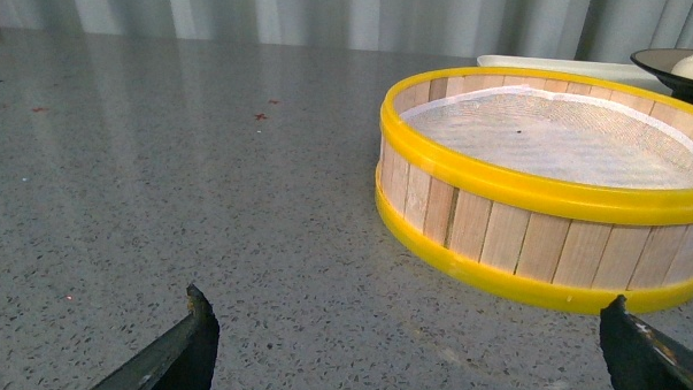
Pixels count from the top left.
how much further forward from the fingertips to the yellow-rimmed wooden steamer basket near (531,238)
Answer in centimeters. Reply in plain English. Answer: Projected onto the approach axis, the distance from the fingertips to the yellow-rimmed wooden steamer basket near (531,238) comes to 9.9 centimeters.
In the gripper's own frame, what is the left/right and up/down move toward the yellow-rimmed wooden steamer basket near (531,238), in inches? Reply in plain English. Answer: To center the yellow-rimmed wooden steamer basket near (531,238) on the tool axis, the gripper moves 2.6 inches right and 1.7 inches down.
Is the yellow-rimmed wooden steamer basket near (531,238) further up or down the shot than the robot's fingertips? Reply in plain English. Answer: The yellow-rimmed wooden steamer basket near (531,238) is further up in the shot.
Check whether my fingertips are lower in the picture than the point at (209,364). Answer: No.
